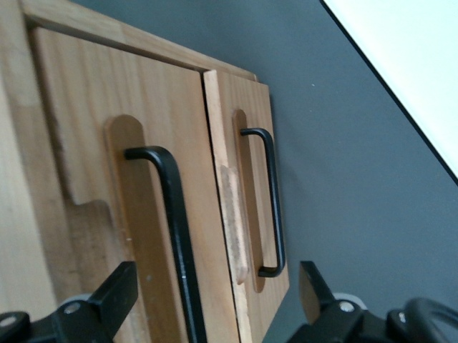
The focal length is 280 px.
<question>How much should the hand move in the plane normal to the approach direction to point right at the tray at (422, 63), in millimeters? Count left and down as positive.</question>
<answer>(-231, -157)</answer>
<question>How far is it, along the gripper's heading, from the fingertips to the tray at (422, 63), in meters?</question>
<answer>0.187</answer>
